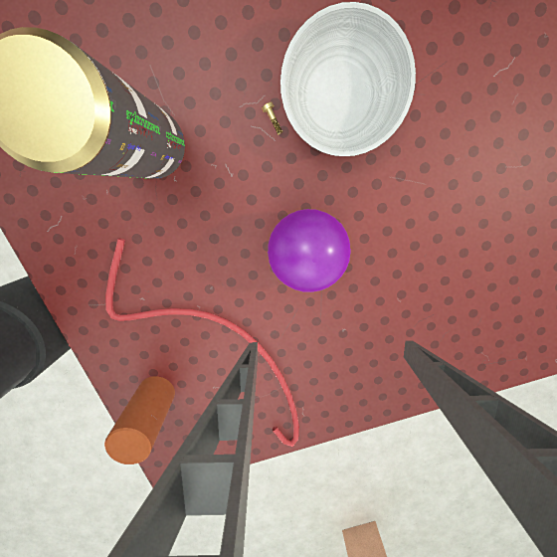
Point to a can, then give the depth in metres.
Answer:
[79, 112], 0.126 metres

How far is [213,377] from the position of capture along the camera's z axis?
1.035ft

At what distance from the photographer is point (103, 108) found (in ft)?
0.421

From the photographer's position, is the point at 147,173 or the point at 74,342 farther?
the point at 74,342

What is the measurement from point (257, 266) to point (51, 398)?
58.50 inches

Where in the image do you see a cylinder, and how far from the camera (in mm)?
(140, 422), 254 mm

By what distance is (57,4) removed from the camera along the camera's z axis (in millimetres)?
225

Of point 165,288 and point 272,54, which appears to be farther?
point 165,288

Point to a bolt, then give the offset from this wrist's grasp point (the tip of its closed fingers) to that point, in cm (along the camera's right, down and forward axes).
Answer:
[272,116], offset (-2.7, -15.5, 11.5)

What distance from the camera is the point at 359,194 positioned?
27.0 cm

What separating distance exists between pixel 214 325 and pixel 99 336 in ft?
0.356

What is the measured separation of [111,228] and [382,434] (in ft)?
4.997

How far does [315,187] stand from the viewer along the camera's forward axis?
10.52 inches

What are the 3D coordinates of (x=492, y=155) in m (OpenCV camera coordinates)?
(0.181, -0.104, 0.266)

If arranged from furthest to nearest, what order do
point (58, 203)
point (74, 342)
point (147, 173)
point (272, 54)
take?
point (74, 342), point (58, 203), point (272, 54), point (147, 173)

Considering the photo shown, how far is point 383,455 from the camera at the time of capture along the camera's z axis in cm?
147.5

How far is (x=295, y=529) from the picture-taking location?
1.588 metres

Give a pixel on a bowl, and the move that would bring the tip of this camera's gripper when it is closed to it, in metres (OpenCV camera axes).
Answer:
(347, 79), offset (0.031, -0.182, 0.112)

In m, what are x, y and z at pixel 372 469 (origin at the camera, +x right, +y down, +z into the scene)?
(0.447, 0.910, 1.498)

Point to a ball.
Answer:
(308, 250)

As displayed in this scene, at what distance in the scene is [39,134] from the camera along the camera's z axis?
0.419 feet

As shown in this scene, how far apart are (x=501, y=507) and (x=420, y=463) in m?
0.553
